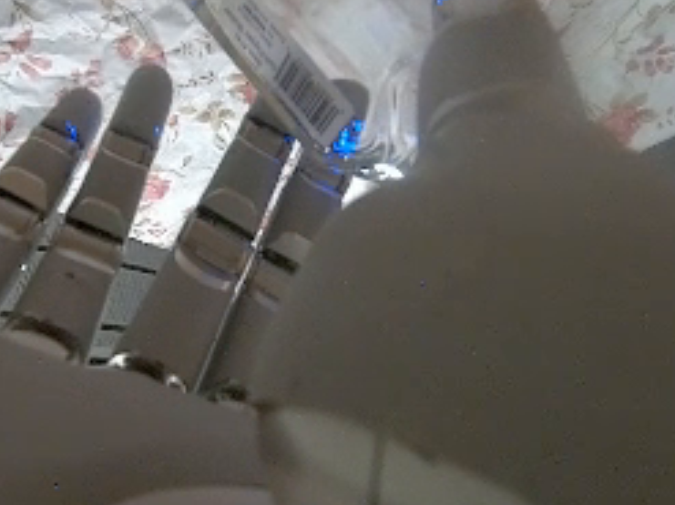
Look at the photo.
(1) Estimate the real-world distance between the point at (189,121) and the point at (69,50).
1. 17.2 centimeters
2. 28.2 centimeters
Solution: 1. 17.2 centimeters
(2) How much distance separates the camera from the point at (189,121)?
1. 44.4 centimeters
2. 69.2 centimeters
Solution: 2. 69.2 centimeters
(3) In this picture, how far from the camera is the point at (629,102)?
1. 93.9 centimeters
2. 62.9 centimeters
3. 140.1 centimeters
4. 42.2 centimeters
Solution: 1. 93.9 centimeters
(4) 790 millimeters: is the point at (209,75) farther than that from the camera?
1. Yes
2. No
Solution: 2. No
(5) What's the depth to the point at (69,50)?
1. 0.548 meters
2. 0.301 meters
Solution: 1. 0.548 meters
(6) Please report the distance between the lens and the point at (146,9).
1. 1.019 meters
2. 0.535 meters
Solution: 2. 0.535 meters
